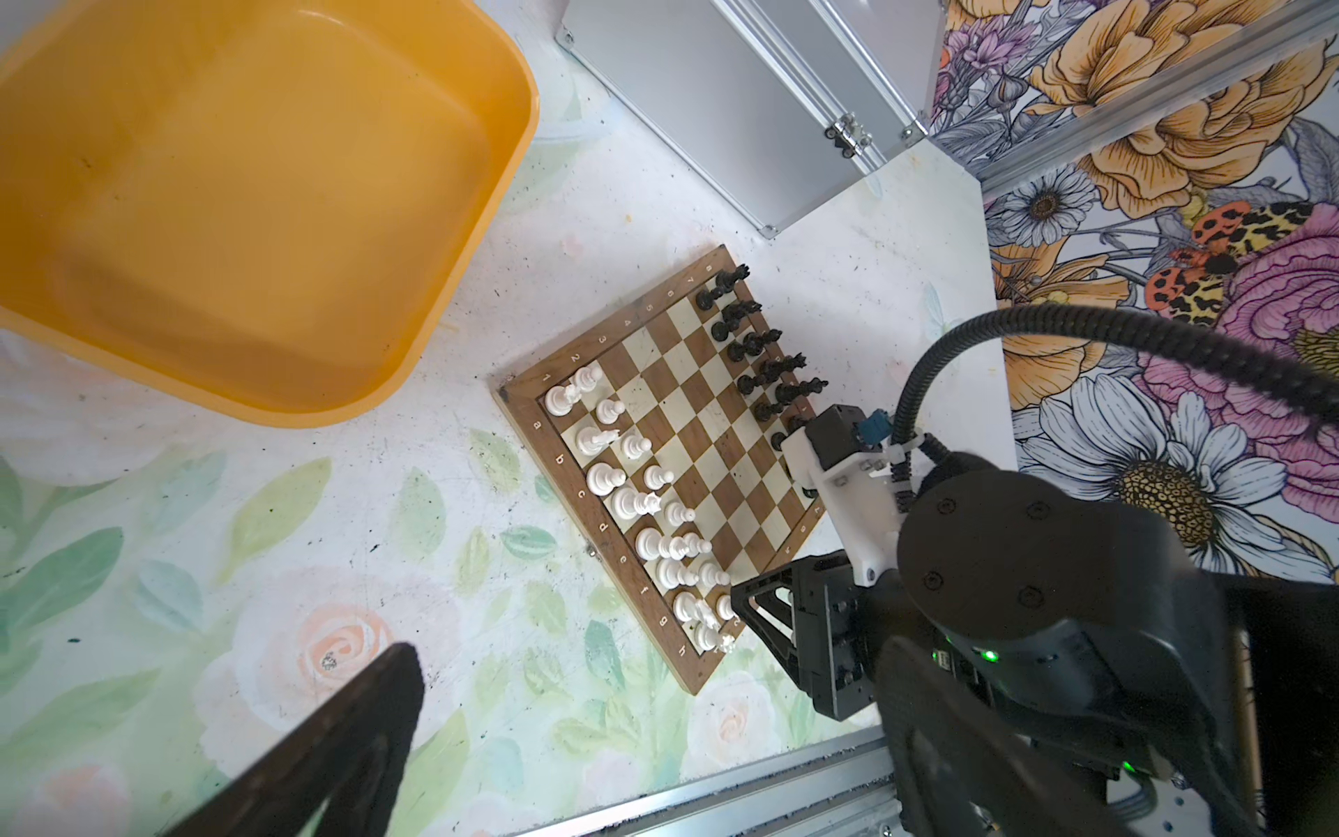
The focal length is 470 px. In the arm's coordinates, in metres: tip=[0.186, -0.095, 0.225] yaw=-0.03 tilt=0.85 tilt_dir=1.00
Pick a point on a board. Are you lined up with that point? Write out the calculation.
Board: at (539, 427)
Going straight down, the gripper lands at: (459, 575)
Offset right in the image ~ 0.038 m
Offset up in the image ~ 0.082 m
Image right, in the arm's axes = (cos(yaw), sin(yaw)) = (cos(-0.03), sin(-0.03)) = (1.000, -0.030)
Image up, in the arm's axes = (-sin(yaw), cos(yaw)) = (0.030, 1.000)
Move = offset right * image right + offset up * image up = 0.038 * (1.000, -0.030) + 0.082 * (0.030, 1.000) = (0.040, 0.081) m
New position = tip + move = (0.186, -0.095) + (0.040, 0.081) = (0.226, -0.014) m
Length of the move = sqrt(0.040**2 + 0.081**2) = 0.090 m
Lined up (within 0.02 m)? 0.090 >= 0.02, so no
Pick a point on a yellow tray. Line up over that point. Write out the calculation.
Yellow tray: at (253, 203)
Going straight down, the gripper lands at: (459, 575)
Offset right in the image ~ -0.121 m
Offset up in the image ~ 0.182 m
Image right, in the arm's axes = (cos(yaw), sin(yaw)) = (cos(-0.03), sin(-0.03)) = (1.000, -0.030)
Image up, in the arm's axes = (-sin(yaw), cos(yaw)) = (0.030, 1.000)
Move = offset right * image right + offset up * image up = -0.121 * (1.000, -0.030) + 0.182 * (0.030, 1.000) = (-0.116, 0.186) m
New position = tip + move = (0.186, -0.095) + (-0.116, 0.186) = (0.070, 0.091) m
Length of the move = sqrt((-0.116)**2 + 0.186**2) = 0.219 m
Lined up already (within 0.02 m)? 0.219 >= 0.02, so no
